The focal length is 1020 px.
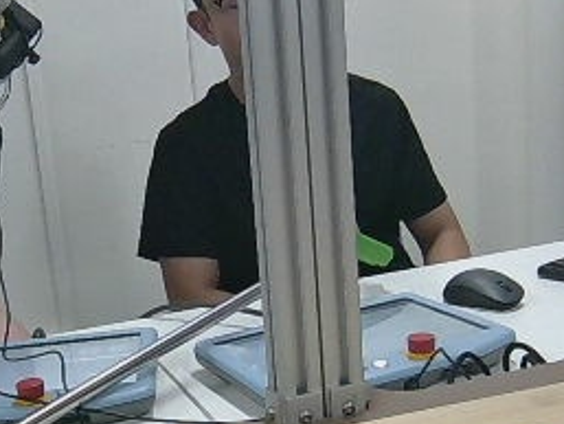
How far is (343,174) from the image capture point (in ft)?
2.219

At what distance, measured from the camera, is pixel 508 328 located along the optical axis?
43.83 inches

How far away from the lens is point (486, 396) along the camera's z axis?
73.1 centimetres

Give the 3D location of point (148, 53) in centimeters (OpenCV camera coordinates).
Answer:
(-33.7, -39.5, 259.8)

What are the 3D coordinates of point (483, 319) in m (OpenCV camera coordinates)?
(0.225, 0.121, 1.157)

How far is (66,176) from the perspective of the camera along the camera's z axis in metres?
2.551

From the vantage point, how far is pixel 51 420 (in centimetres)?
94.8

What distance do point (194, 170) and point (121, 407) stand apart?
2.370ft

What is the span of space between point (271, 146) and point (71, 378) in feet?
1.669

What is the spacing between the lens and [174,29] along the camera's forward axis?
261.7cm

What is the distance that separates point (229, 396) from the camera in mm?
1059

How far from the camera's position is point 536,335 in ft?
3.918

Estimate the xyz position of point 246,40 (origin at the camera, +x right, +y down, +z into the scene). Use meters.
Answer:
(-0.022, -0.106, 0.650)

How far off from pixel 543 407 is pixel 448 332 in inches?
18.07

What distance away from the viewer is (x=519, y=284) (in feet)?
4.616

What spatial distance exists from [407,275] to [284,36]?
0.908 meters

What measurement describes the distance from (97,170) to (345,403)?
196.9 centimetres

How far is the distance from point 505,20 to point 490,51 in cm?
9.9
